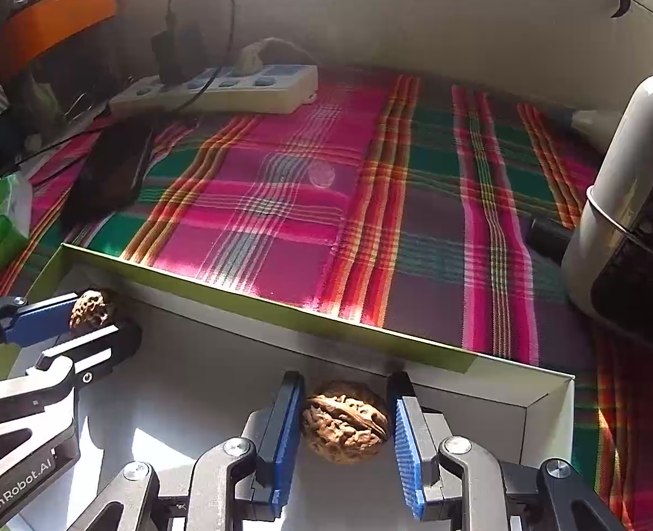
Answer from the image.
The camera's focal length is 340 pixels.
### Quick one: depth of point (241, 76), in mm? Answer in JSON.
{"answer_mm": 297}

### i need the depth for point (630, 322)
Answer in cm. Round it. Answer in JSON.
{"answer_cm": 11}

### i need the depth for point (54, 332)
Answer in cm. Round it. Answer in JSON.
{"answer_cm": 12}

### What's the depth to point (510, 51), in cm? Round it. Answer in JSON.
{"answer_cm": 30}

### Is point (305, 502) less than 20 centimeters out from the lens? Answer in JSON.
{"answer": true}

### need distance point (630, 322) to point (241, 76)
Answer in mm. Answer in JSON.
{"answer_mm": 367}

